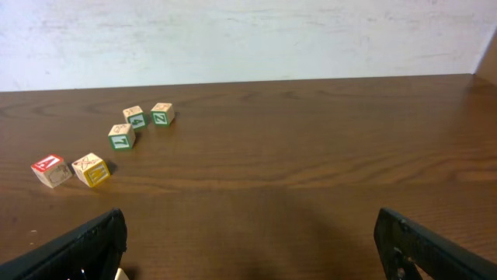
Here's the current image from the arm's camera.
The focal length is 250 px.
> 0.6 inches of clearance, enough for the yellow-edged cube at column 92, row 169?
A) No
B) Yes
A
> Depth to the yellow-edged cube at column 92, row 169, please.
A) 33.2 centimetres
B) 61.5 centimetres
A
